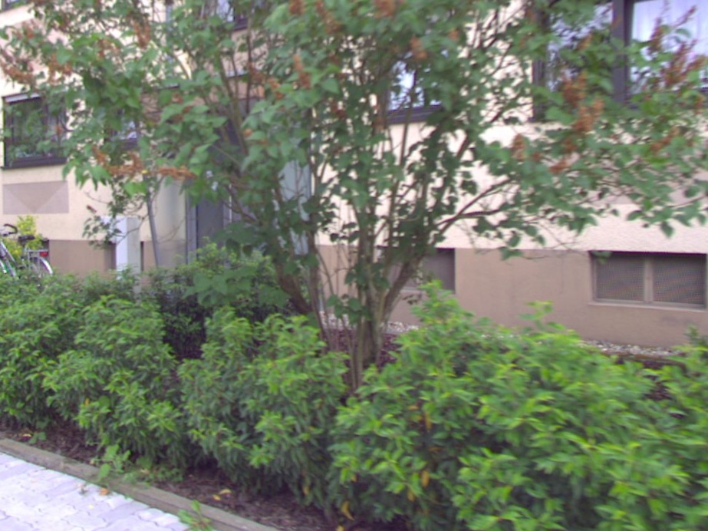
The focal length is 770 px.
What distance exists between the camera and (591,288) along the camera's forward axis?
24.1 feet

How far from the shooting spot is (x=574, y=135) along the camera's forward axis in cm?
362

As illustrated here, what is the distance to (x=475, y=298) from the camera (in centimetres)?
796

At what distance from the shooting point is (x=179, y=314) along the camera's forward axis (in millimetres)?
6602

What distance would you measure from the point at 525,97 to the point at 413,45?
20.7 inches

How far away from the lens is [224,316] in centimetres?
676

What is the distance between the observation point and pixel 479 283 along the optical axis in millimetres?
7933

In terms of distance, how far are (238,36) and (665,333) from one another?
4.84m

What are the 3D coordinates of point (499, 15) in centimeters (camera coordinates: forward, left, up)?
(280, -52, 88)

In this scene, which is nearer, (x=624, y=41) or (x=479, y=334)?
(x=624, y=41)

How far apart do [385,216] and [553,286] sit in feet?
13.8

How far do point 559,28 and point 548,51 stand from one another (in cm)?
9

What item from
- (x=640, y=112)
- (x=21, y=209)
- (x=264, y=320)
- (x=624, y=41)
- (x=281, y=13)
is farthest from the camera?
(x=21, y=209)

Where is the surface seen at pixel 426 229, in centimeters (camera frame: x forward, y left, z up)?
(374, -34, 17)

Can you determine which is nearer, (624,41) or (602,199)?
(602,199)

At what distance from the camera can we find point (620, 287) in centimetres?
729

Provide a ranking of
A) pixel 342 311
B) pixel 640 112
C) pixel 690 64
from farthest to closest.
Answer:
1. pixel 342 311
2. pixel 640 112
3. pixel 690 64

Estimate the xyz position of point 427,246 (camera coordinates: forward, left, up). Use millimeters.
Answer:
(4097, -373, 98)

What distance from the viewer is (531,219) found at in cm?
332

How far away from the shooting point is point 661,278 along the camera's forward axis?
7.09m

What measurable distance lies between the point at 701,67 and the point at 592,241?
2.77ft

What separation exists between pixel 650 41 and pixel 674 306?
4104 millimetres

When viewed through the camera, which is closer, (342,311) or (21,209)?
(342,311)
